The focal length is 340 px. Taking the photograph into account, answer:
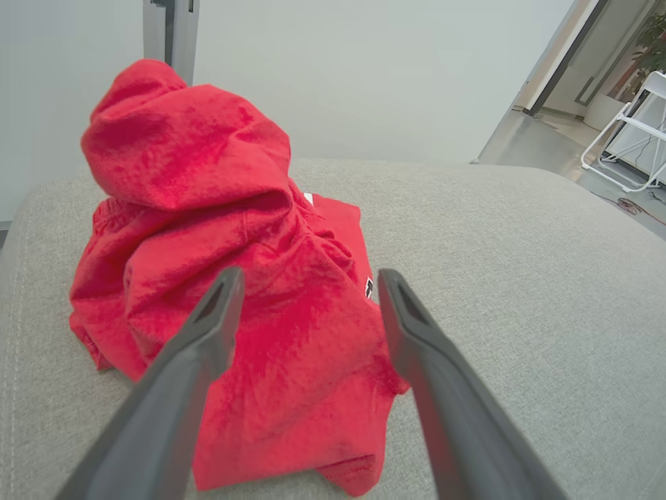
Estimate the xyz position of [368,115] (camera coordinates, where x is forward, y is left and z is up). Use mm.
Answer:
(826, -83, 323)

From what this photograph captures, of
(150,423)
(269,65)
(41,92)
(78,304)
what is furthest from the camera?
(269,65)

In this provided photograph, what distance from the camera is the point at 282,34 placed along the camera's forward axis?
0.603 meters

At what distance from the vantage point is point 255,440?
0.461 ft

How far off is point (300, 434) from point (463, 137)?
108.1cm

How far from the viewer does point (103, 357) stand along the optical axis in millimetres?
187

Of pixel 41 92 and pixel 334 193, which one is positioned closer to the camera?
pixel 334 193

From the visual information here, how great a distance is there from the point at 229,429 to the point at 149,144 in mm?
132

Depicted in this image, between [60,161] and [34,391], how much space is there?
1.734ft

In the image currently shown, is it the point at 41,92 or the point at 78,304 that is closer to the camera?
the point at 78,304

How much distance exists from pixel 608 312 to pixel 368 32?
0.628m

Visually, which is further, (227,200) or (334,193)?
(334,193)

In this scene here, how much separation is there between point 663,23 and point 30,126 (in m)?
5.131

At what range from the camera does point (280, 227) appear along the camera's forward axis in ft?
0.523

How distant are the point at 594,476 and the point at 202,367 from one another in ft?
1.019

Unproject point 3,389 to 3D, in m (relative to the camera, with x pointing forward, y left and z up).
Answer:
(0.186, 0.205, -0.088)

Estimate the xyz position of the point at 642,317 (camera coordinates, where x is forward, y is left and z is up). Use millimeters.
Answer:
(432, -371, -80)

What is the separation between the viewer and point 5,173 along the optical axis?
0.507 m

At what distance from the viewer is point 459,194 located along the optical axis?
1.681 feet

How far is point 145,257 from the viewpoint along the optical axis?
0.144 metres

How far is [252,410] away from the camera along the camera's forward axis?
0.145m

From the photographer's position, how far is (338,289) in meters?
0.164

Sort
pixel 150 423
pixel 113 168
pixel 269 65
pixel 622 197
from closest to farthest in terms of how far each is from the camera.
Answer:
pixel 150 423
pixel 113 168
pixel 269 65
pixel 622 197
